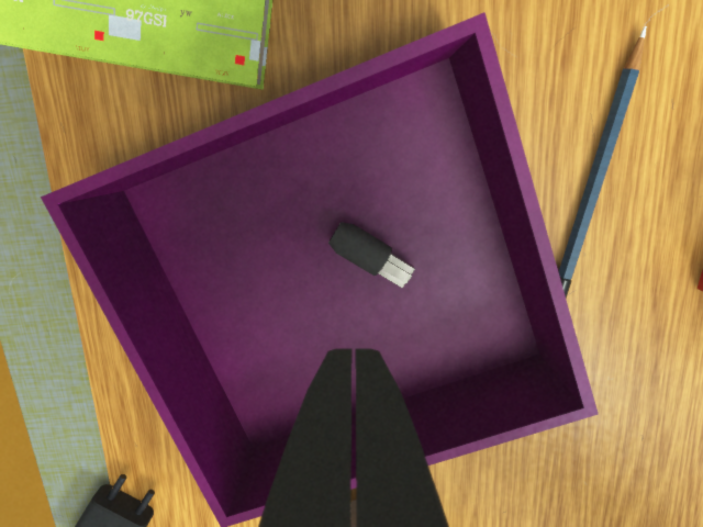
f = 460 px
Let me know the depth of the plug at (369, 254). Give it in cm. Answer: 22.8
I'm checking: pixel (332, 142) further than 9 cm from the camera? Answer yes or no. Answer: Yes.
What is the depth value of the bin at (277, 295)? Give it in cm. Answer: 24.9
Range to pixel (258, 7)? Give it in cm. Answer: 20.2
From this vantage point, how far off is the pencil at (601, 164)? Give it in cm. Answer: 22.3
